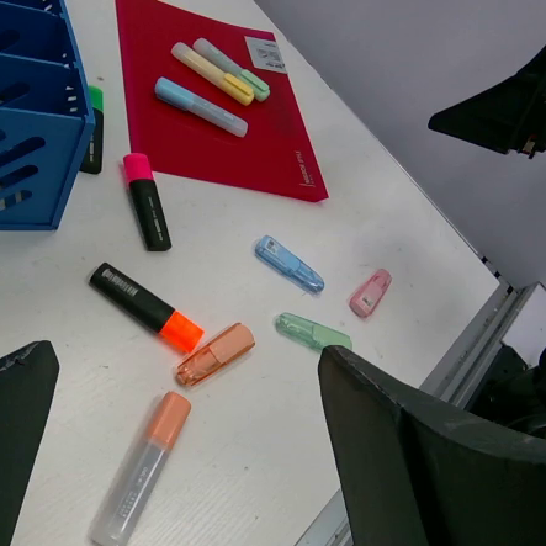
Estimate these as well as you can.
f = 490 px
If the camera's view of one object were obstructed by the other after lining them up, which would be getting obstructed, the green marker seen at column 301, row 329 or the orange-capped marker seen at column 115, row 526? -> the green marker
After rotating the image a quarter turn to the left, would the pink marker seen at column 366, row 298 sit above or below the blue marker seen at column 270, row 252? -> above
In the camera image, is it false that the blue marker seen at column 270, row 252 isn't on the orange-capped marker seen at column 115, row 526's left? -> no
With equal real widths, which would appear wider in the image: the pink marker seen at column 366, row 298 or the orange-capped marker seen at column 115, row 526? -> the orange-capped marker
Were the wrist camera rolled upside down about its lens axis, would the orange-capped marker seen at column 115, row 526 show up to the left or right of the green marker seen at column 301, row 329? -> right
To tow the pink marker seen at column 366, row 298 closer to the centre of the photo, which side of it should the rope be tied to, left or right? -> left
